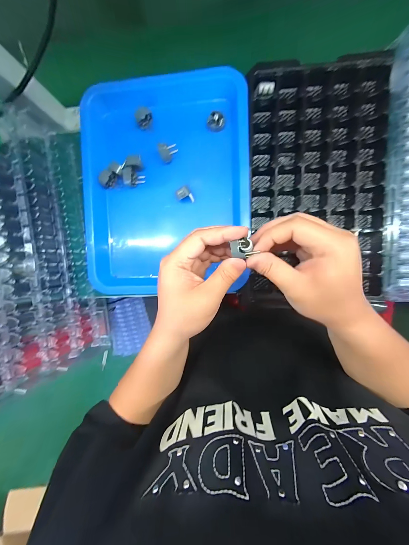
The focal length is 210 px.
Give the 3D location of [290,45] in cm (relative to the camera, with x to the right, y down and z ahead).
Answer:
(24.0, -63.2, 59.5)

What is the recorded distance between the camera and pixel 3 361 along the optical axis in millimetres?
242

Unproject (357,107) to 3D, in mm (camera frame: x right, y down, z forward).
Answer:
(219, -237, 307)

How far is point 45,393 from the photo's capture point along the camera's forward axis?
60.85 inches

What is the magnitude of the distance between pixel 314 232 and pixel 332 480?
212 mm

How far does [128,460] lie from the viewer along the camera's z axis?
0.23 m

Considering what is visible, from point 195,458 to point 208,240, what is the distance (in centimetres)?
21.3

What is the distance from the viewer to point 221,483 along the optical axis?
0.18m

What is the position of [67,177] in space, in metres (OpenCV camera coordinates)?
(-0.222, -0.155, 0.347)

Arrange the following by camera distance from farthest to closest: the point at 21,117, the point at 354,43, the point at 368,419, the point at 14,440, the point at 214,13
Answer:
the point at 14,440 > the point at 214,13 > the point at 354,43 > the point at 21,117 > the point at 368,419

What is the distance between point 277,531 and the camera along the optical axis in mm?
158

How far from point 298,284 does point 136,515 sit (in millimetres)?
234

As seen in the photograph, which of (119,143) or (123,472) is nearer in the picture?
(123,472)

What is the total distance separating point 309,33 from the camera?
1.854 feet

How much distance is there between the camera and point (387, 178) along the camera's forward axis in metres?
0.30

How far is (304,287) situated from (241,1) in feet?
2.78

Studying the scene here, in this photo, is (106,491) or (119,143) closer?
(106,491)

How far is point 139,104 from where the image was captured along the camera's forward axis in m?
0.34

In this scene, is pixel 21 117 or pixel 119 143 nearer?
pixel 21 117

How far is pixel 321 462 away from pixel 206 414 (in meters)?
0.12

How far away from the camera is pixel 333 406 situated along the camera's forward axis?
255 millimetres

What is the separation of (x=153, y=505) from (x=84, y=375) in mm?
1939

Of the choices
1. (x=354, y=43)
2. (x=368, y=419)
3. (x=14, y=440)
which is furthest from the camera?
(x=14, y=440)
